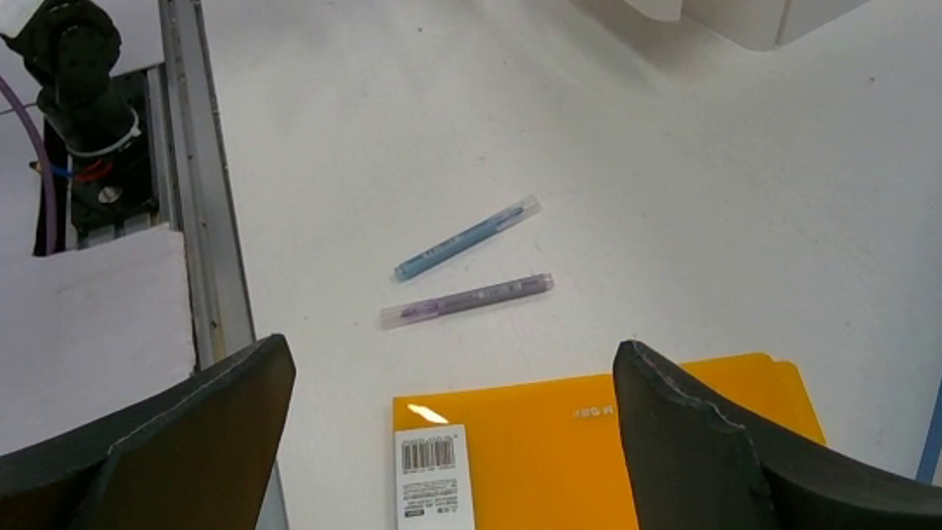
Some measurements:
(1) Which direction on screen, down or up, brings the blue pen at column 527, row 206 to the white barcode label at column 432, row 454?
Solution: down
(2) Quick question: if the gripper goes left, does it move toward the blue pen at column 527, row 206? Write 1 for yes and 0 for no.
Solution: 0
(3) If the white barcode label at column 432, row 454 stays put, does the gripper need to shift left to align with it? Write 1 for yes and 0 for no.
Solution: 1
